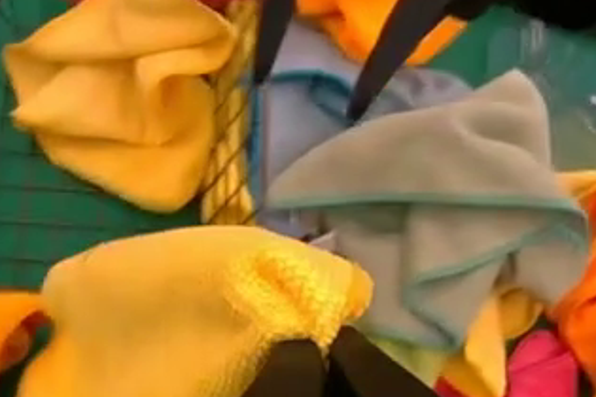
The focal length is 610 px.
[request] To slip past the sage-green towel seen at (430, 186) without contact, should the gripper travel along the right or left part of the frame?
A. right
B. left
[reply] B
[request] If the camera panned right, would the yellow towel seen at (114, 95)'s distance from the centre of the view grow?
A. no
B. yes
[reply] B
